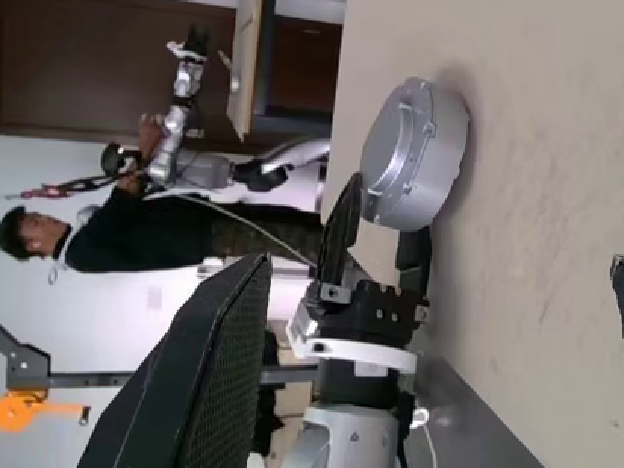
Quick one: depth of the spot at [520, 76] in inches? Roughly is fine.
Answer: Approximately 11 in.
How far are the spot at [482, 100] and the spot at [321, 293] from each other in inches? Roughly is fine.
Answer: Approximately 6 in.
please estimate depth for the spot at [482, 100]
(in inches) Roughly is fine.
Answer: Approximately 12 in.
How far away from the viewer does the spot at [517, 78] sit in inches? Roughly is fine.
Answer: Approximately 11 in.
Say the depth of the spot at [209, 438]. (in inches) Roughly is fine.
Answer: Approximately 3 in.
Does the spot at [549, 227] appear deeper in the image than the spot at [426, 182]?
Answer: No.
